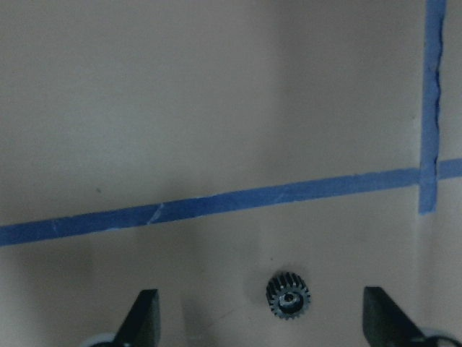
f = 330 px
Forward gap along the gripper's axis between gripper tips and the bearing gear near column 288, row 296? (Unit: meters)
0.018 m
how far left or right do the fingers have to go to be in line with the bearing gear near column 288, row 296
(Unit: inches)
right 0.7 in
